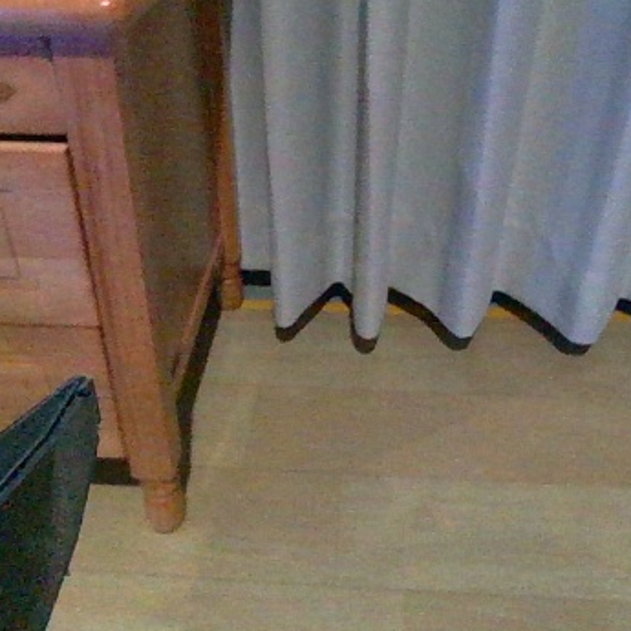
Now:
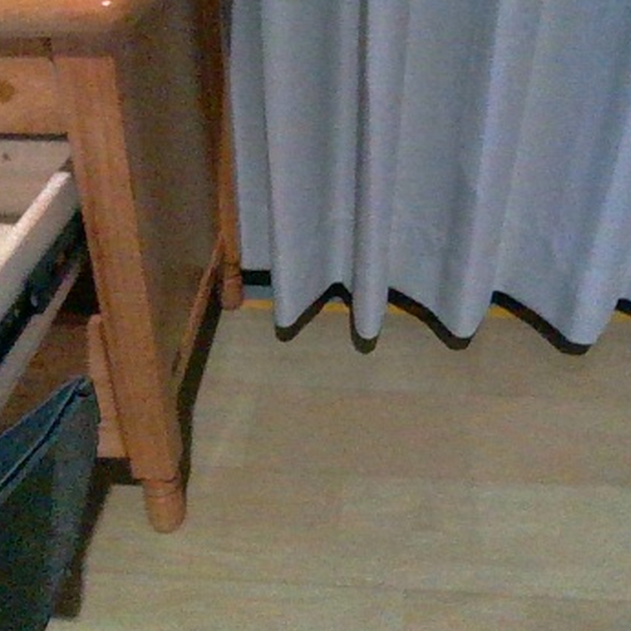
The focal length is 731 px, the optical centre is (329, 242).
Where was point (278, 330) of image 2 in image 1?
[278, 330]
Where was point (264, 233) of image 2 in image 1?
[264, 233]
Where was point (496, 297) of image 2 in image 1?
[496, 297]
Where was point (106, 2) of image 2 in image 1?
[106, 2]
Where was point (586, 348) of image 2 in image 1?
[586, 348]
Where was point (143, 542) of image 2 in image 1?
[142, 543]
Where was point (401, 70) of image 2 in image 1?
[401, 70]
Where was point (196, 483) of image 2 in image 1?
[196, 484]
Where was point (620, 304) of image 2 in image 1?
[621, 304]
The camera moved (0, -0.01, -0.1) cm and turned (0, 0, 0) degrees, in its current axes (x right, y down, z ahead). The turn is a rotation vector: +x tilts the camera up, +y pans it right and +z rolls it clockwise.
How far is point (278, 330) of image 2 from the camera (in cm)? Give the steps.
Match in image 1: (278, 330)
Lens distortion: small
Without the rotation = (278, 330) rotated by (0, 0, 0) degrees = (278, 330)
Parallax in x = 278 - 278 = 0 px, too small to triangulate
Depth: about 98.2 cm
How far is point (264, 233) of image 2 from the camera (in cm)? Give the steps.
Match in image 1: (264, 233)
Lens distortion: small
Without the rotation = (264, 233) rotated by (0, 0, 0) degrees = (264, 233)
Parallax in x = 264 - 264 = 0 px, too small to triangulate
Depth: about 94.5 cm
